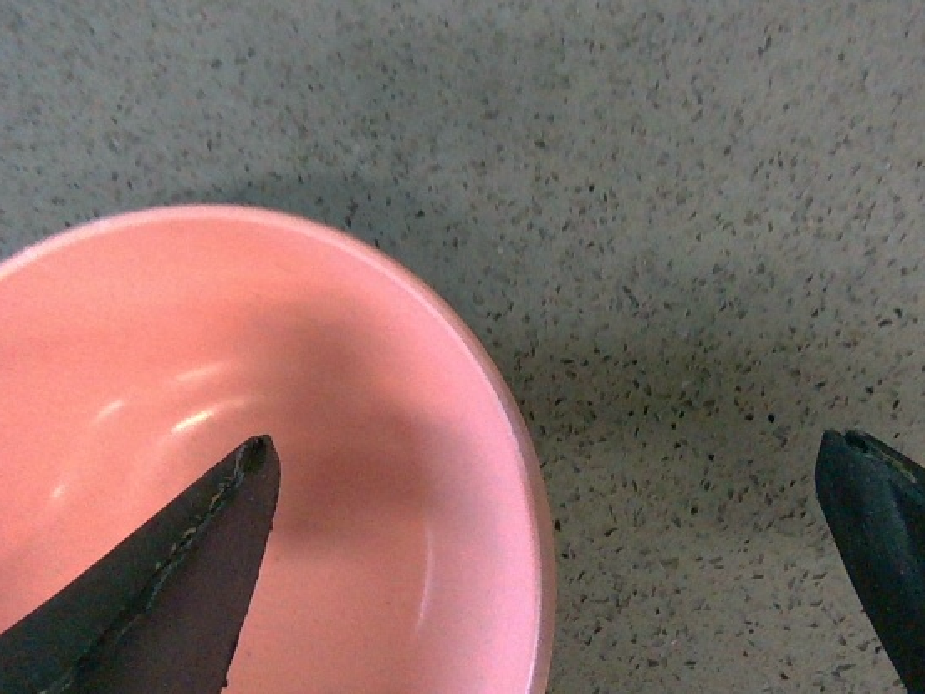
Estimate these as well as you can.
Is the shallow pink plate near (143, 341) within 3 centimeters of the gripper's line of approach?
no
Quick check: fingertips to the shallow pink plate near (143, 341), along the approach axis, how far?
approximately 51 millimeters
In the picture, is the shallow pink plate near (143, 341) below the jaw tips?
no
